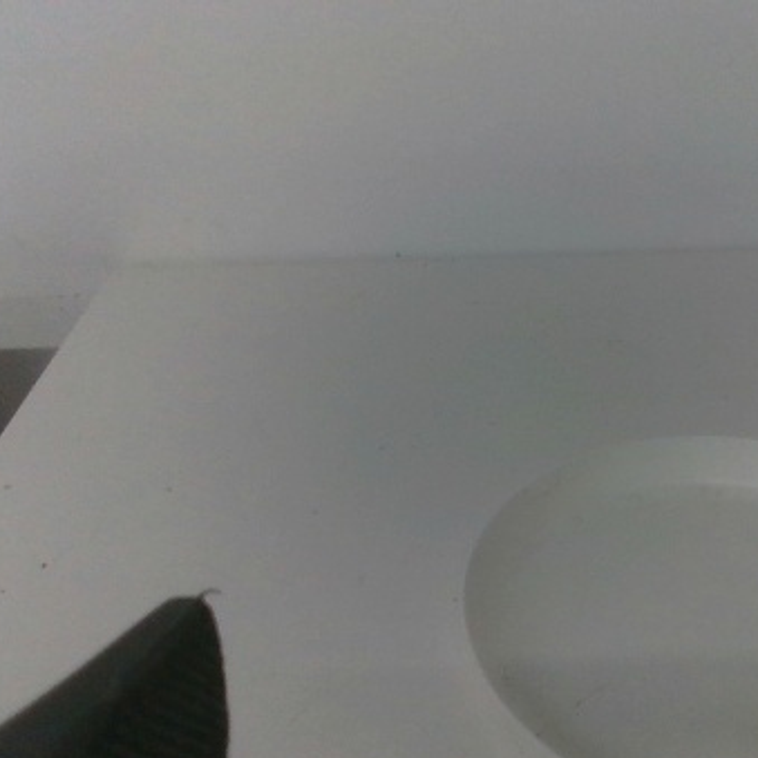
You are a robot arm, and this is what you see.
Lateral shift needed to align the end effector with the white slab located at (285, 425)? In inches, please. Answer in JSON. Count right as positive.
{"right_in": -4.1}
Determine if the end effector, advanced 20 inches along its pointing direction, would still be short of the white slab located at (285, 425). Answer in JSON.
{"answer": false}
